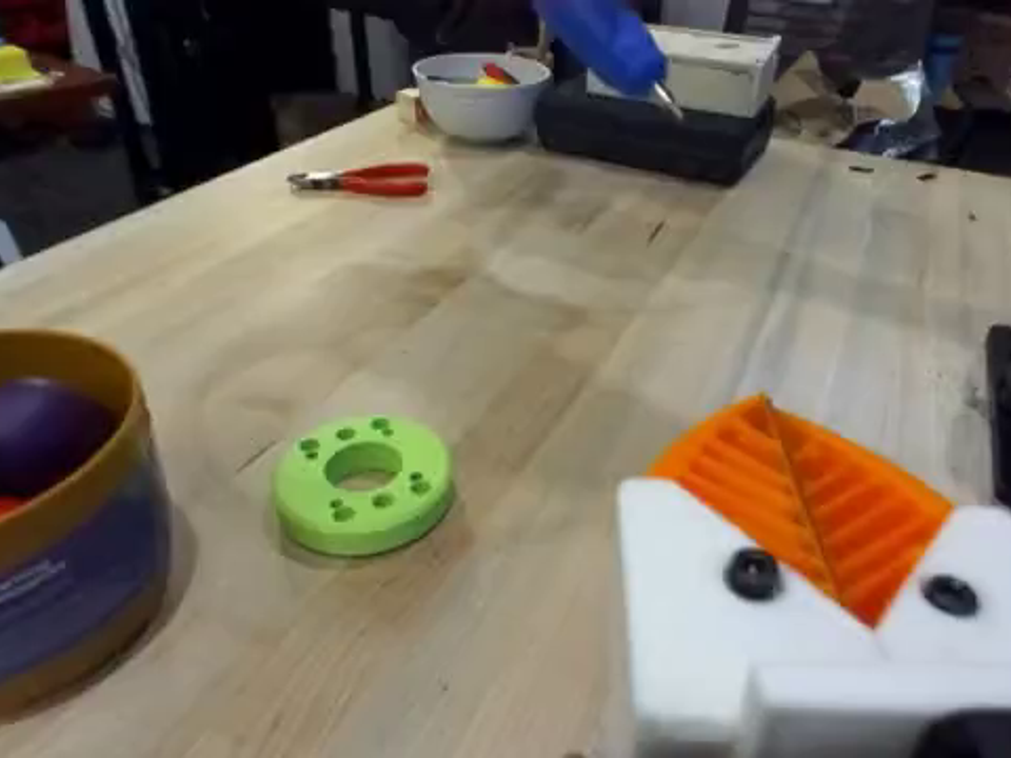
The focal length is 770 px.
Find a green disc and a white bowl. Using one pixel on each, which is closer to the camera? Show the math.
Green disc: at (363, 483), depth ≈ 40.1 cm
White bowl: at (477, 93), depth ≈ 80.5 cm
Depths: 40.1 < 80.5
Answer: green disc
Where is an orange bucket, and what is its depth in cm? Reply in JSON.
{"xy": [30, 535], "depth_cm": 25.3}
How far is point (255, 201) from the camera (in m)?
0.705
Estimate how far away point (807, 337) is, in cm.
55.0
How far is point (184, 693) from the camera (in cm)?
30.4
